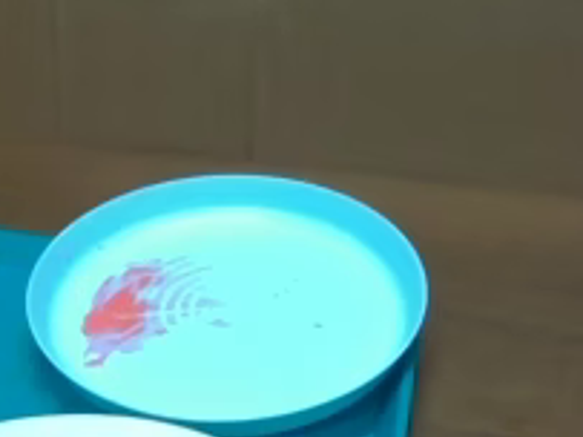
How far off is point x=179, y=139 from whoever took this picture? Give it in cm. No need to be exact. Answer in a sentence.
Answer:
That's 66 centimeters.
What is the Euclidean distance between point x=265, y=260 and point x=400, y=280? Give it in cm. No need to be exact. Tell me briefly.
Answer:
Around 7 centimeters.
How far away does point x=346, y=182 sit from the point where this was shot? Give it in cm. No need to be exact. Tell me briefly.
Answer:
Looks like 63 centimeters.
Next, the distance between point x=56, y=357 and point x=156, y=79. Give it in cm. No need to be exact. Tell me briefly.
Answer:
roughly 29 centimeters
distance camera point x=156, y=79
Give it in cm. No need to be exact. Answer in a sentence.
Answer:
It's about 65 centimeters away.
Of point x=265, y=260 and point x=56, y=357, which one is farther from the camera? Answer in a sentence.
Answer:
The farther one is point x=265, y=260.
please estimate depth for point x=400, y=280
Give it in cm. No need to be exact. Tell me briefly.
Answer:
About 46 centimeters.
